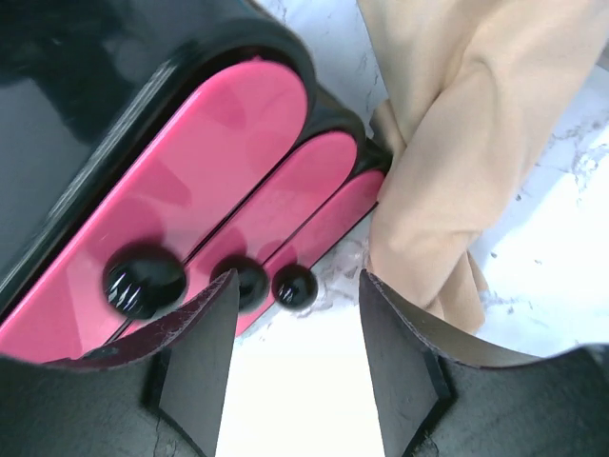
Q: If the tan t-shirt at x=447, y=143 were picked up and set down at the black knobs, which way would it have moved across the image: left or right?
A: left
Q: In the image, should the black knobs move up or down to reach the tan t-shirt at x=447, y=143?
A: up
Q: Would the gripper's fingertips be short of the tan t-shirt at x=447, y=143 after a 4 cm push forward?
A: yes
